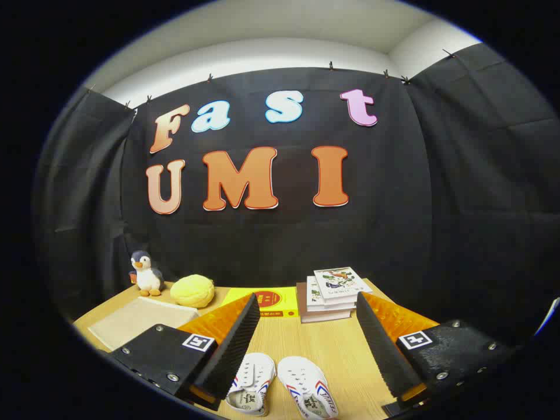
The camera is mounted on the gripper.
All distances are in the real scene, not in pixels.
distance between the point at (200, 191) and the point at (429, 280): 1.362 m.
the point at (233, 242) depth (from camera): 0.890 m.
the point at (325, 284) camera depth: 0.557 m.
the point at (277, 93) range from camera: 0.870 m.
